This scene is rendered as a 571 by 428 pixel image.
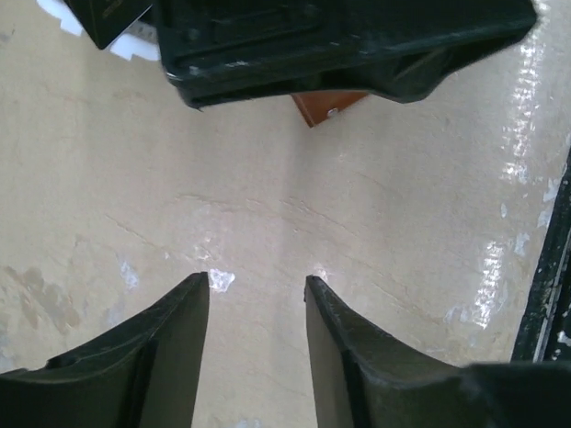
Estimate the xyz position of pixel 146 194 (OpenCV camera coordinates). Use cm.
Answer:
(-9.4, -1.3, 26.5)

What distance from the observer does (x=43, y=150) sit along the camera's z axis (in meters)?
0.28

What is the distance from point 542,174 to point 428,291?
88 millimetres

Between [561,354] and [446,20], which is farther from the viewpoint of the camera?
[561,354]

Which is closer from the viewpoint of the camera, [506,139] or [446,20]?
[446,20]

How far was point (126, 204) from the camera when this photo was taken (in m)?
0.27

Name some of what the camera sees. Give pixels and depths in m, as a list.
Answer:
- holder (329,106): 0.223 m

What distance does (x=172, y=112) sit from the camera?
0.25 metres

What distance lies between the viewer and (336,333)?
0.289 ft

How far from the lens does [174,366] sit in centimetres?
9.0

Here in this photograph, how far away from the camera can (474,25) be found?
103 millimetres

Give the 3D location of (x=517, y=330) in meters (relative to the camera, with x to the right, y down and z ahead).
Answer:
(0.131, 0.066, 0.224)

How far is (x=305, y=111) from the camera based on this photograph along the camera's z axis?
0.731 ft

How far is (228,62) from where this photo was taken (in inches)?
3.80

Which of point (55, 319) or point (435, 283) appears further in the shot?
point (55, 319)

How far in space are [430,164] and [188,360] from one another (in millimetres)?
174

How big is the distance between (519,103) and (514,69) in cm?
1.8

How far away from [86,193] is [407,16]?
0.809ft
